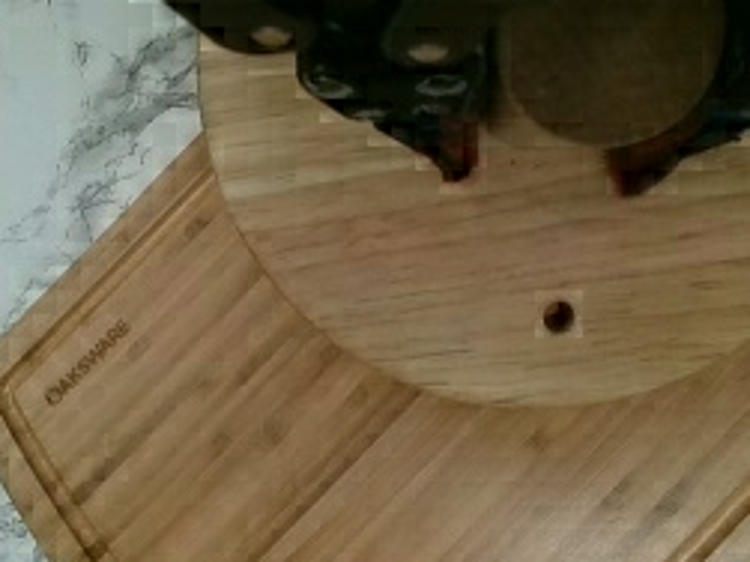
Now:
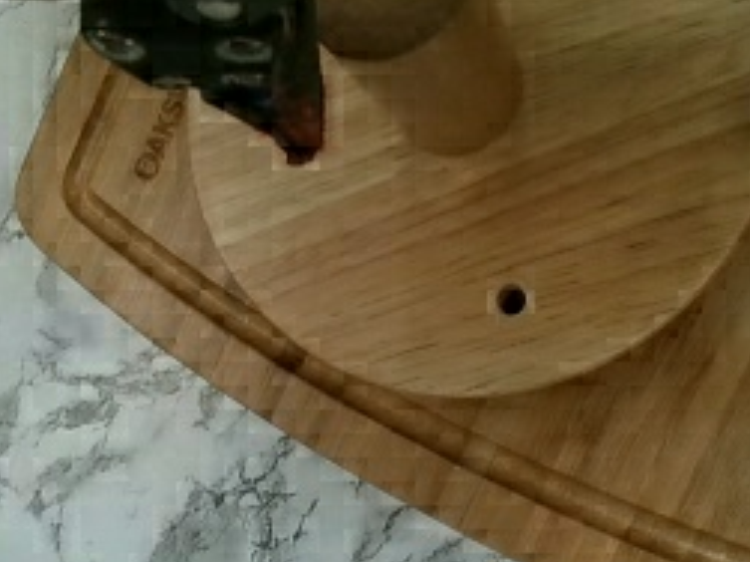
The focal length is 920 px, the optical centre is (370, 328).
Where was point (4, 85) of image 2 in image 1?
out of view
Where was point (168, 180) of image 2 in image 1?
[64, 410]
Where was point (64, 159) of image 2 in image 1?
[5, 368]
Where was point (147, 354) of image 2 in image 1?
[14, 505]
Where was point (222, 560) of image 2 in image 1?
out of view
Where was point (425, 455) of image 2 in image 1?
out of view
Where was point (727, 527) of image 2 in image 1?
out of view
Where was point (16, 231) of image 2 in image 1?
out of view
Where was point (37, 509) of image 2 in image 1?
out of view
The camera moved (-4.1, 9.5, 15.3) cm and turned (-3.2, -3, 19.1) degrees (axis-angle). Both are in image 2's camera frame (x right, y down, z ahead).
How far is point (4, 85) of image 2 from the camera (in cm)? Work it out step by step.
Same point in image 1: out of view, so can't triangulate
Estimated depth ≈ 30.9 cm
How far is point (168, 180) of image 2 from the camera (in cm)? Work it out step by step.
Same point in image 1: (64, 410)
Lens distortion: small
With the camera's turn undone = (64, 410) rotated by (3.2, 3, -19.1) degrees = (152, 444)
Parallax in y = 444 − 180 = 264 px
Pixels from centre = 444 − 328 = 116 px
Depth = (focal length × move down − pixels from centre × move ahead) ÷ parallax = (920 × 9.5 − 116 × 15.3) ÷ 264 = (8740 − 1774.8) ÷ 264 = 6965.2 ÷ 264 = 26.4 cm
